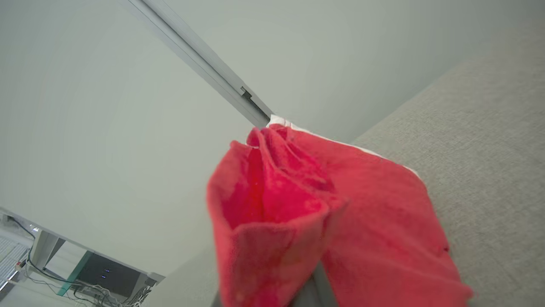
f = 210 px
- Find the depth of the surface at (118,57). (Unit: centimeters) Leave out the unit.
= 50.0
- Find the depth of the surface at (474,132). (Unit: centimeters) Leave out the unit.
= 19.0
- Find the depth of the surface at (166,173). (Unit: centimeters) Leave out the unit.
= 70.0
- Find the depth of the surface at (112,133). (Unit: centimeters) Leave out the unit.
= 61.6
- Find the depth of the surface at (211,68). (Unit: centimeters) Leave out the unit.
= 52.1
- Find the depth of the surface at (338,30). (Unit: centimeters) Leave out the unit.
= 46.6
